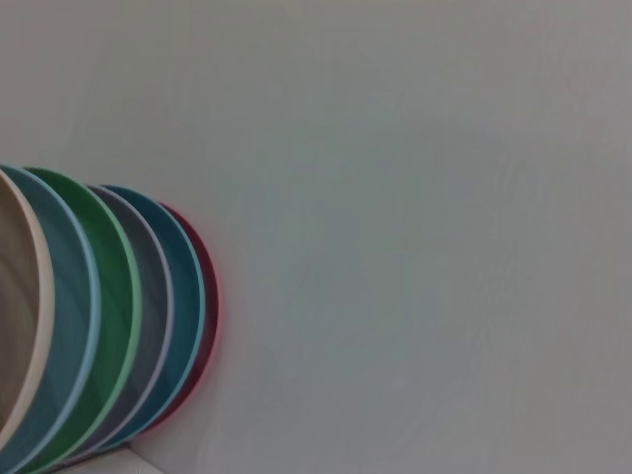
### Point x=182, y=467 or point x=569, y=38: which one is nearer the camera?
Point x=569, y=38.

### how far away is point x=459, y=144 from the camera in this shot
Use cm.
45.0 centimetres.

### What's the straight distance from point x=323, y=156 over to point x=251, y=304 (cm)?
12.6 centimetres.

### Tell me how far into the scene point x=425, y=258 sits, measured from the camera. Use cm.
44.7 centimetres.

### Can you tell how far point x=331, y=435 is from the camera (cm)?
45.4 centimetres.

### Does point x=323, y=156 sit beyond the 100 centimetres mark from the camera? (Y/N)
N.

### Could you estimate how far point x=251, y=304 is from the camera (cm)?
49.4 centimetres.

